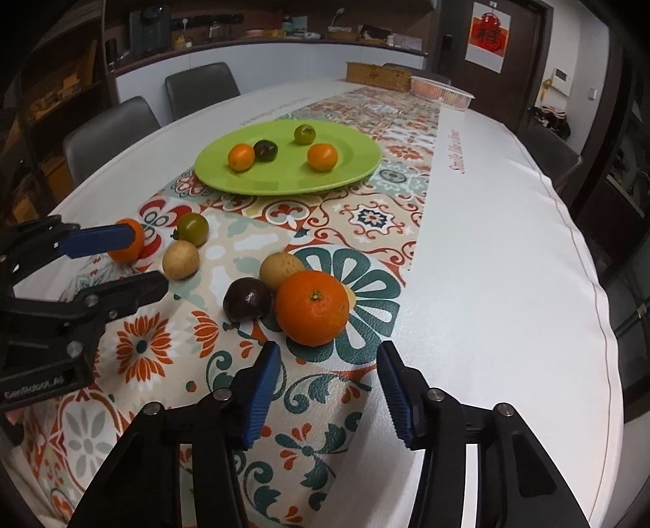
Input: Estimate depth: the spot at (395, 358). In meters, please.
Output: Roughly 0.102 m.
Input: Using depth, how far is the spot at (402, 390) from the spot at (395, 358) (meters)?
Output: Somewhere around 0.021 m.
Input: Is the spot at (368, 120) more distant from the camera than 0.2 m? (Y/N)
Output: Y.
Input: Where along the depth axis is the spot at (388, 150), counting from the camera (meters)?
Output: Approximately 0.314 m.
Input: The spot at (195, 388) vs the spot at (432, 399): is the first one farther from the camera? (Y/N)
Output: Y.
